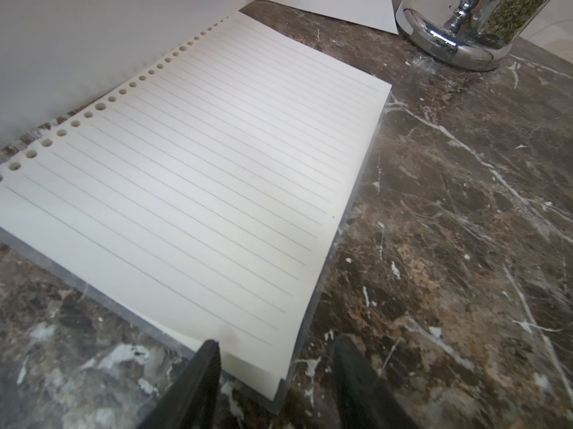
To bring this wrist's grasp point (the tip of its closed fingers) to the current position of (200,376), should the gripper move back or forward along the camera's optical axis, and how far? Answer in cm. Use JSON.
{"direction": "back", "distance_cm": 1.7}

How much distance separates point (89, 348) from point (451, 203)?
23.4cm

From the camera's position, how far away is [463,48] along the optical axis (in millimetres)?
279

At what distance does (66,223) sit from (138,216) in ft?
0.112

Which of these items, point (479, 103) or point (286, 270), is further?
point (479, 103)

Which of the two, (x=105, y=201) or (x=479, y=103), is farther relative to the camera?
(x=479, y=103)

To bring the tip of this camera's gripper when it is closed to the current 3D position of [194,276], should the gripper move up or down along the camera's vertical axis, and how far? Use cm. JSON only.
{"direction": "up", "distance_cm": 2.1}

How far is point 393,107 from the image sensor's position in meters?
0.228

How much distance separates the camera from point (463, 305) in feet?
0.488

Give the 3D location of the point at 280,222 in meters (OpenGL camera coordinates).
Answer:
(-0.004, -0.004, -0.143)

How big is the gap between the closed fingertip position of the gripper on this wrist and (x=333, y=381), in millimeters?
40

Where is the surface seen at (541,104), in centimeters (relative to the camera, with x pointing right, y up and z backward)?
(29.1, 11.7, -28.7)

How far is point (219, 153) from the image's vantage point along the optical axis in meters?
0.157

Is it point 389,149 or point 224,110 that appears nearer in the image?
point 224,110

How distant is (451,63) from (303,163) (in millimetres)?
250

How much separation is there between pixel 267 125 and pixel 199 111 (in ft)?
0.164

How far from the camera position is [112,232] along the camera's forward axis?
4.78 inches

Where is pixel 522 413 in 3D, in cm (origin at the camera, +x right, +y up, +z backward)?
(12.0, -9.5, -12.8)

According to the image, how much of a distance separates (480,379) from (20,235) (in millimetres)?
244

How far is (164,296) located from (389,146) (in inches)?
7.51

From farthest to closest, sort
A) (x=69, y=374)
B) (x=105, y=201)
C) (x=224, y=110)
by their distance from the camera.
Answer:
(x=224, y=110) > (x=105, y=201) > (x=69, y=374)

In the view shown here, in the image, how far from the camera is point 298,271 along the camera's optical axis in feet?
0.431

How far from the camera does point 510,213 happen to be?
0.634ft

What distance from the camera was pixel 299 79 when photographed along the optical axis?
0.214 metres

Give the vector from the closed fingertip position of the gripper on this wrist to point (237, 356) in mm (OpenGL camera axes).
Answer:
(-19, -11, -14)

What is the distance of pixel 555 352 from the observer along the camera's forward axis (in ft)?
0.484

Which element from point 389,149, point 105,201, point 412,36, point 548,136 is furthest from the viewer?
point 412,36
